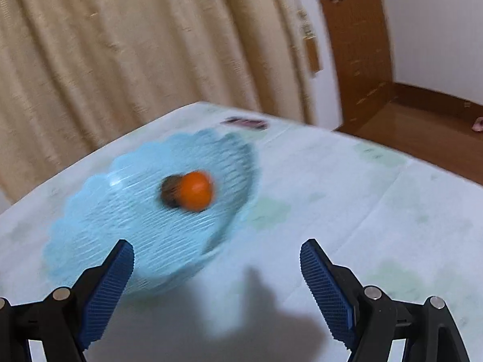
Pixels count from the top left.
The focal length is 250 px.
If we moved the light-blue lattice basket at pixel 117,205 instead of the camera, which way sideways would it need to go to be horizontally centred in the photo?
right
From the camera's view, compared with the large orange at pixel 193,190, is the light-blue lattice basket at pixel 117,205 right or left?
left
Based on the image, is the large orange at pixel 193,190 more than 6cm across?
nope
